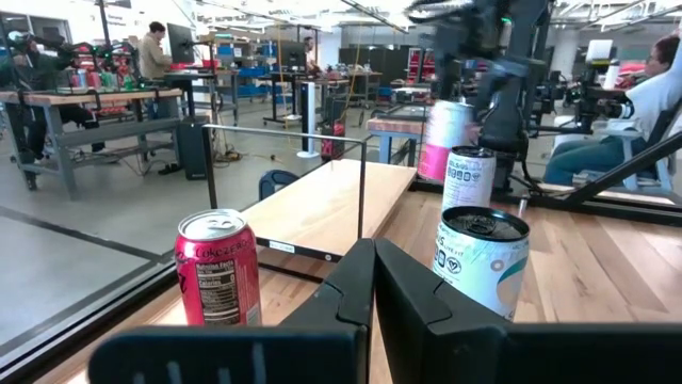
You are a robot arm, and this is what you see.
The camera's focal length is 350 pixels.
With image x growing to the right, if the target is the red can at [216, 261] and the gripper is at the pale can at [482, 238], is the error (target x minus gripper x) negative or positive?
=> Negative
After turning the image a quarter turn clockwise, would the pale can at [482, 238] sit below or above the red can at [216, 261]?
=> Below
